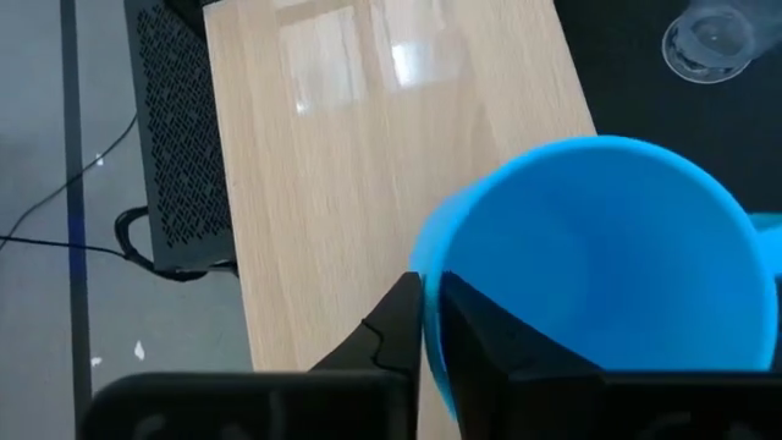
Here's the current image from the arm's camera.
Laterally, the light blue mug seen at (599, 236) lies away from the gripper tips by 6.0 cm right.
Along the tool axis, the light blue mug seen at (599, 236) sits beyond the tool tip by 2.8 cm.
